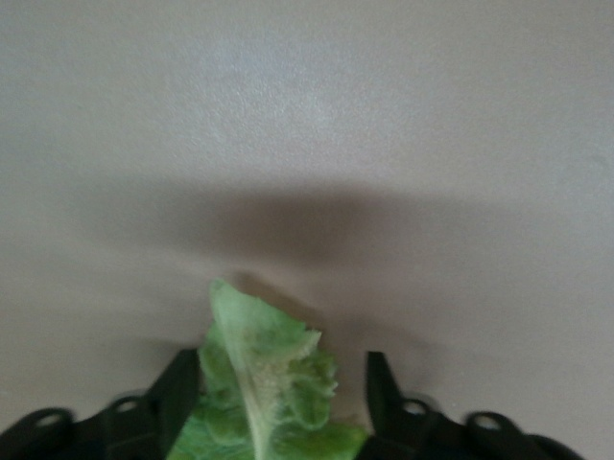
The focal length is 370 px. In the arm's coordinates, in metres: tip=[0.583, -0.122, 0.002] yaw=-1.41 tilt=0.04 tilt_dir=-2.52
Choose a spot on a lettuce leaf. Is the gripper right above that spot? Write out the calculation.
Lettuce leaf: pixel (264, 383)
Going straight down, the gripper lands at: (284, 366)
Error right in the image ≈ -0.008 m
Error up in the image ≈ -0.001 m
Image right, in the arm's axes = (cos(yaw), sin(yaw)) = (cos(-1.41), sin(-1.41)) = (0.160, -0.987)
Image up, in the arm's axes = (-sin(yaw), cos(yaw)) = (0.987, 0.160)
Move = error right × image right + error up × image up = -0.008 × (0.160, -0.987) + (-0.001) × (0.987, 0.160) = (-0.002, 0.008) m
New position = tip + move = (0.583, -0.122) + (-0.002, 0.008) = (0.581, -0.114) m
Distance to move = √((-0.002)² + 0.008²) = 0.008 m
Lined up (within 0.02 m)? 0.008 < 0.02, so yes
